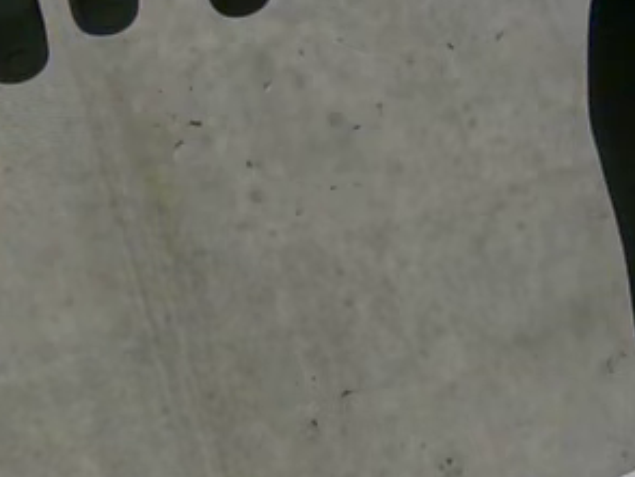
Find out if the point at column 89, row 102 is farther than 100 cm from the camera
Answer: no
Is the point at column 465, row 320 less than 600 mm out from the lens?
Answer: no
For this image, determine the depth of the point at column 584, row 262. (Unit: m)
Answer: 0.851 m
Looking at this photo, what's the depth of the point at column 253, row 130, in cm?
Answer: 74.5 cm
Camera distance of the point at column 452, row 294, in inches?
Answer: 31.1 in
